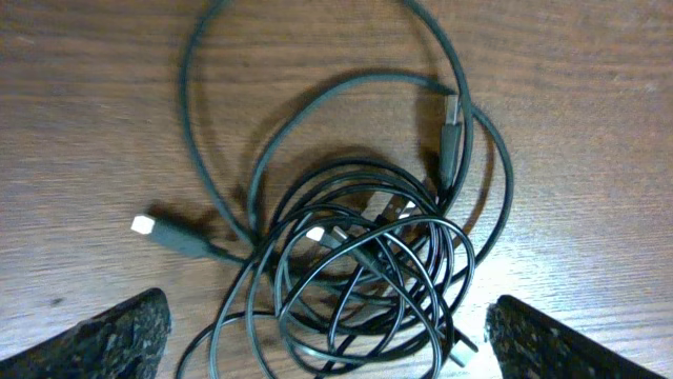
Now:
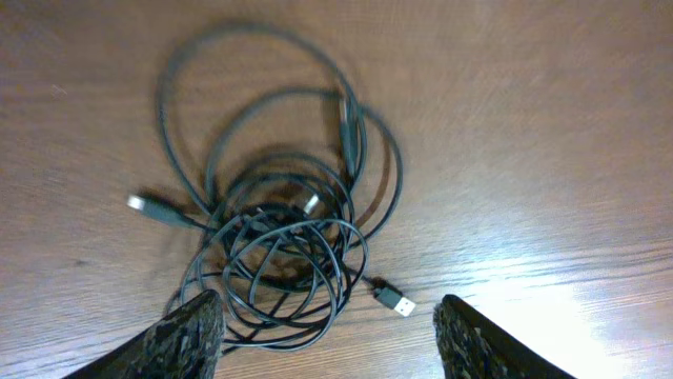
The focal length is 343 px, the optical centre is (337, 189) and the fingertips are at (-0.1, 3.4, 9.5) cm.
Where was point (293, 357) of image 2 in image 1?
out of view
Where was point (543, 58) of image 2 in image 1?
out of view
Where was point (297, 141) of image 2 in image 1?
[376, 146]
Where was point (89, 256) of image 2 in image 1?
[73, 292]
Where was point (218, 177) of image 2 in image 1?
[263, 189]
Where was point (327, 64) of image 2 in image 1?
[433, 37]
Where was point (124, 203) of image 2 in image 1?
[126, 223]
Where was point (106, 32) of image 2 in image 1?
out of view
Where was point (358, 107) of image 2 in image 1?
[464, 105]
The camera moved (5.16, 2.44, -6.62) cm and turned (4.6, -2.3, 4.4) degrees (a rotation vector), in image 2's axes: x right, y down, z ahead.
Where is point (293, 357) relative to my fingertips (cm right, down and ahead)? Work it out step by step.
In image 1: out of view, so can't triangulate
Estimated depth ≈ 25.2 cm
Right of the camera = (x − centre x) × depth ÷ focal length = (293 − 337) × 25.2 ÷ 343 = -3.2 cm
Down from the camera = (y − centre y) × depth ÷ focal length = (357 − 189) × 25.2 ÷ 343 = 12.3 cm
Offset = (right, down, depth) − fingertips = (-3.2, 12.3, 25.2) − (-0.1, 3.4, 9.5) = (-3.1, 8.9, 15.7) cm
Between the fingers? no
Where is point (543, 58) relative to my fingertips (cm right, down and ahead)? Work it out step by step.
In image 1: out of view, so can't triangulate
Estimated depth ≈ 25.4 cm
Right of the camera ≈ 15.4 cm
Down from the camera ≈ -9.9 cm
Offset = (right, down, depth) − fingertips = (15.4, -9.9, 25.4) − (-0.1, 3.4, 9.5) = (15.5, -13.3, 15.9) cm
Between the fingers? no
